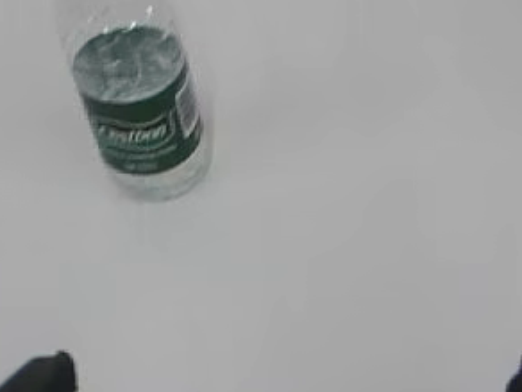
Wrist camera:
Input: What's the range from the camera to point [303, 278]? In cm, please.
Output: 44.2 cm.
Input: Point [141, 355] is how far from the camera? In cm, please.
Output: Point [141, 355] sits about 42.1 cm away.
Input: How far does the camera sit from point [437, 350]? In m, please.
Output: I'd estimate 0.407 m.
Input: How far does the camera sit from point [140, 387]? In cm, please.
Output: 40.9 cm from the camera.
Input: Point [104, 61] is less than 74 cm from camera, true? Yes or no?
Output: yes
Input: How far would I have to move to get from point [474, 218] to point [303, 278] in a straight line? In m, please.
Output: They're about 0.097 m apart.
